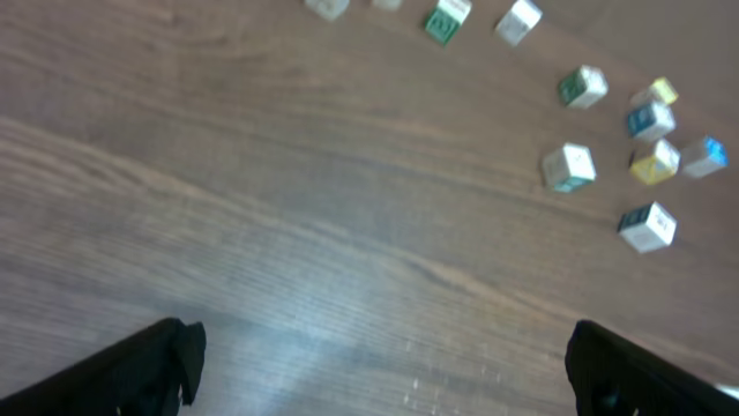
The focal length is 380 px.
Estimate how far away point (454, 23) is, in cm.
35.6
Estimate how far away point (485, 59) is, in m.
0.395
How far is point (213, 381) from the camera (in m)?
0.199
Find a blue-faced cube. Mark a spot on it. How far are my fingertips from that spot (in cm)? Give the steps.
Where the fingertips would meet: pixel (366, 342), depth ≈ 9.5 cm
Blue-faced cube: pixel (648, 225), depth ≈ 34.2 cm
Ahead = object depth - fingertip depth = 34.2 - 9.5 = 24.7 cm
Right of the fingertips ≈ 25.7 cm
Down from the fingertips ≈ -1.8 cm
Total distance = sqrt(ahead^2 + right^2 + down^2) = sqrt(24.7^2 + 25.7^2 + (-1.8)^2) = 35.7 cm
